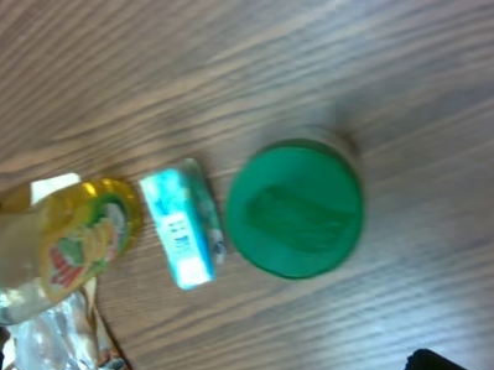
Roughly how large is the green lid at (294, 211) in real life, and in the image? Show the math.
Real span ≈ 6.5 cm
Opposite edges: (247, 259), (344, 162)
Span in the image = √((344 - 247)² + (259 - 162)²) = 137 px
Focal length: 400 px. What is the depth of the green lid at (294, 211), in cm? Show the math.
Depth = focal length · real span / span in the image = 400 · 6.5 / 137 = 19.0 cm
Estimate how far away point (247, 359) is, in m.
0.32
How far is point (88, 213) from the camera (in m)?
0.25
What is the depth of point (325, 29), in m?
0.23
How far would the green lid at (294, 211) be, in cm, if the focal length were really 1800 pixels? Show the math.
Depth = focal length · real span / span in the image = 1800 · 6.5 / 137 = 85.4 cm
